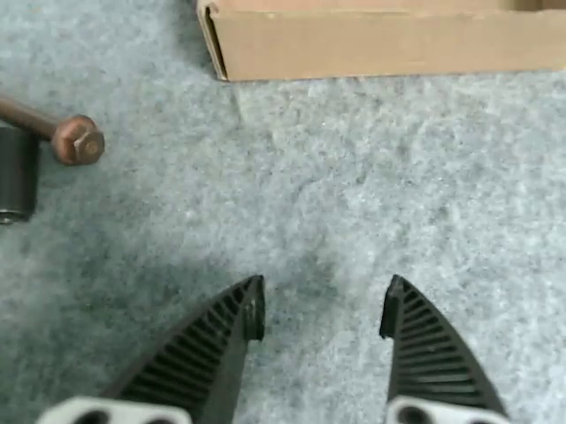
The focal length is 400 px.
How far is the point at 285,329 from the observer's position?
14.2 centimetres

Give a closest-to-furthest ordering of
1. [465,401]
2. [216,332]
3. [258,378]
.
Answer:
[465,401] → [216,332] → [258,378]

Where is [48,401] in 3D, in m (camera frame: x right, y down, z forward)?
(-0.083, 0.064, 0.134)

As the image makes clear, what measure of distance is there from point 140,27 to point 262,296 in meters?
0.13

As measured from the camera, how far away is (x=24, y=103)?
0.16m

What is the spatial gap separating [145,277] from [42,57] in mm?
107

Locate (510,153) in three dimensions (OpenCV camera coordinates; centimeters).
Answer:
(8.8, -2.4, 16.2)

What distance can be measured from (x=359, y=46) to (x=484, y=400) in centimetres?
12.2

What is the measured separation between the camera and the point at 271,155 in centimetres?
15.9

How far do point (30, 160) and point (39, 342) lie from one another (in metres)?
0.07

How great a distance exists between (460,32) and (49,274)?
0.17 meters

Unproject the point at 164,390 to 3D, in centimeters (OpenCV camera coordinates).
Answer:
(-2.6, 3.6, 8.2)

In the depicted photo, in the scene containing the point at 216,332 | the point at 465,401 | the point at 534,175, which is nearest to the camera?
the point at 465,401

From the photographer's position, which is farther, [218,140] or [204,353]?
[218,140]

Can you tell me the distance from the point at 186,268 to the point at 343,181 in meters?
0.07

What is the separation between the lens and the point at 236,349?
105mm

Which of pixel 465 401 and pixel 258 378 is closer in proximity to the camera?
pixel 465 401

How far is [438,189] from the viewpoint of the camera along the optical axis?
0.514ft

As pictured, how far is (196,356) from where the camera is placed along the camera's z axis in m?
0.09

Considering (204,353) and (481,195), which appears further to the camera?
(481,195)

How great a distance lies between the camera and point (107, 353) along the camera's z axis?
0.455 feet

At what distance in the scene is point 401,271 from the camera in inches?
5.82

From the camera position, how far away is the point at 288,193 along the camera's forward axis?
155 mm
